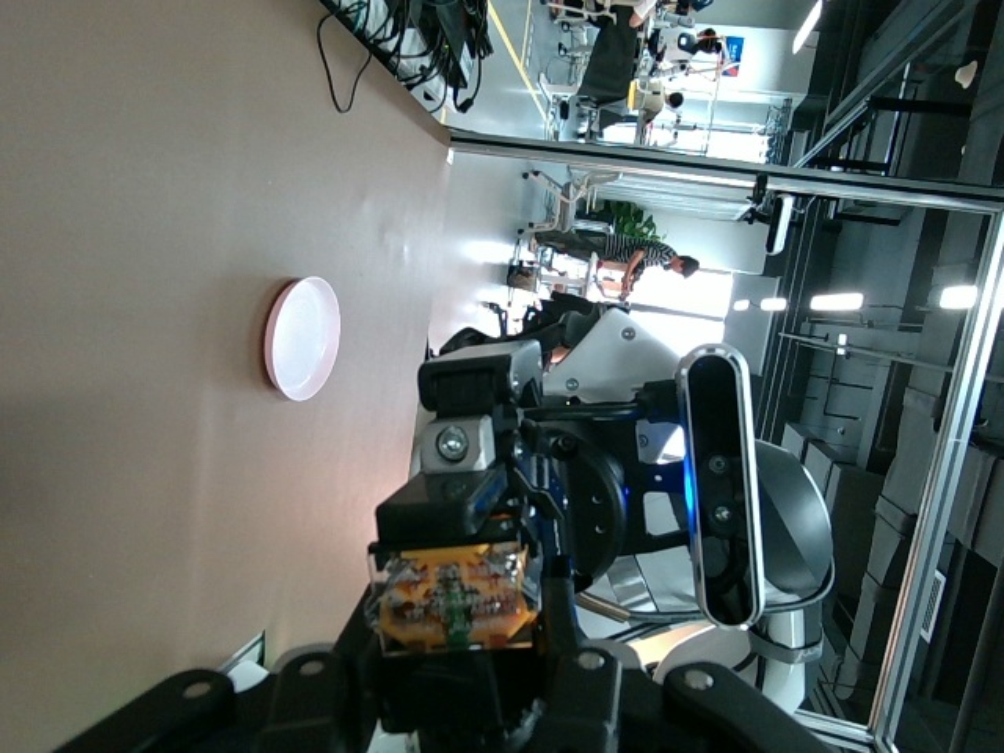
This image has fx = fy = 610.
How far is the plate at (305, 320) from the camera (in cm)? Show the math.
Physical span ≈ 18.4 cm
Edge pixels: (290, 398), (314, 276)
Span in the image = √((314 − 290)² + (398 − 276)²) = 124 px
Depth = focal length × physical span / span in the image = 610 × 18.4 / 124 = 90.5 cm
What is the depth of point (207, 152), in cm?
66.0
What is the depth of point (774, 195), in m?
1.283
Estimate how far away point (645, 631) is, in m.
0.303
